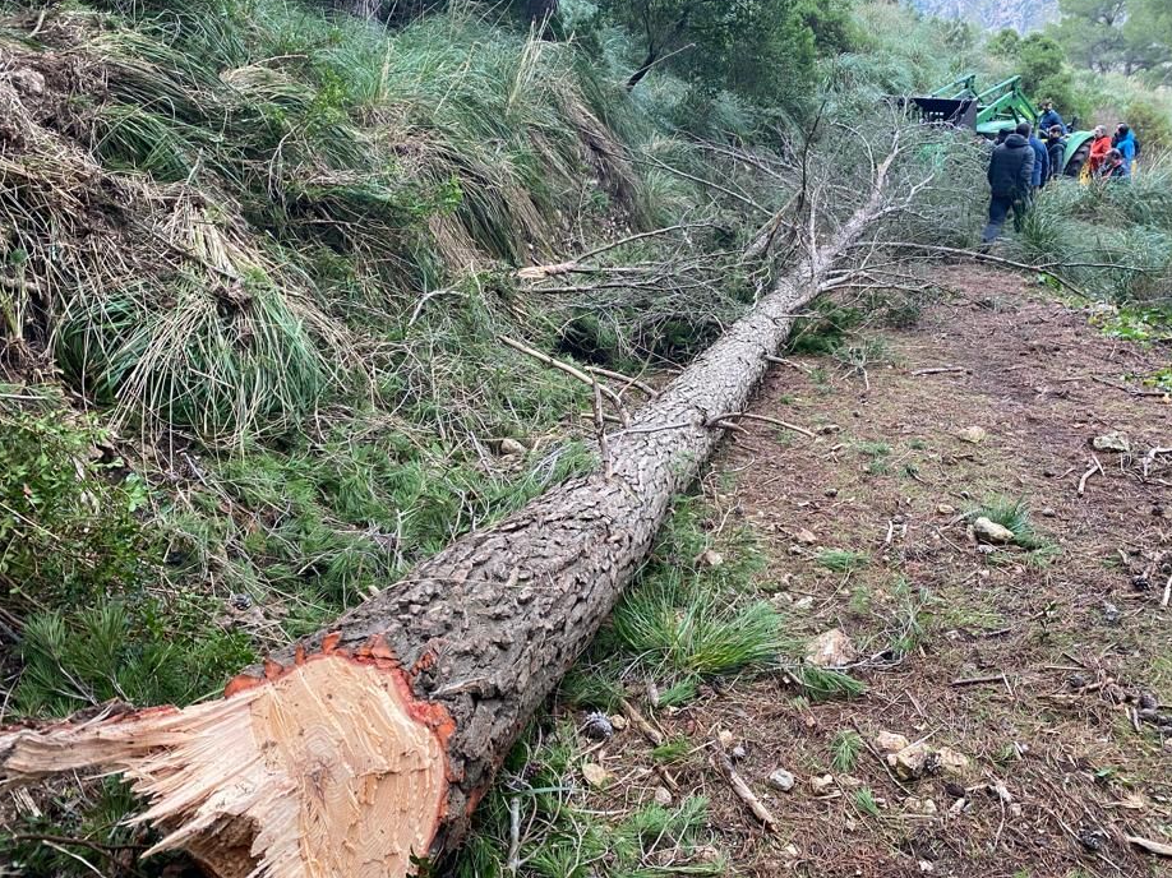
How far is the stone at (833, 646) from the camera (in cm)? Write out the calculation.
Opposite edges: (805, 651), (856, 651)
True size ≈ 16.6 cm
Size in the image = 856 - 805 = 51 px
Focal length ≈ 760 px
Depth = focal length · true size / size in the image = 760 · 16.6 / 51 = 247.4 cm
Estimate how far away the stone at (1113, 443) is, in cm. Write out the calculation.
Opposite edges: (1090, 441), (1130, 442)
True size ≈ 19.9 cm
Size in the image = √((1130 - 1090)² + (442 - 441)²) = 40 px
Depth = focal length · true size / size in the image = 760 · 19.9 / 40 = 378.1 cm
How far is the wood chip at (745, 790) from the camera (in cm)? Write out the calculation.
Opposite edges: (715, 752), (774, 831)
True size ≈ 25.5 cm
Size in the image = √((774 - 715)² + (831 - 752)²) = 99 px
Depth = focal length · true size / size in the image = 760 · 25.5 / 99 = 195.8 cm
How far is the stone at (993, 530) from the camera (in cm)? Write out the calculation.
Opposite edges: (973, 521), (1013, 542)
True size ≈ 18.4 cm
Size in the image = √((1013 - 973)² + (542 - 521)²) = 45 px
Depth = focal length · true size / size in the image = 760 · 18.4 / 45 = 310.8 cm
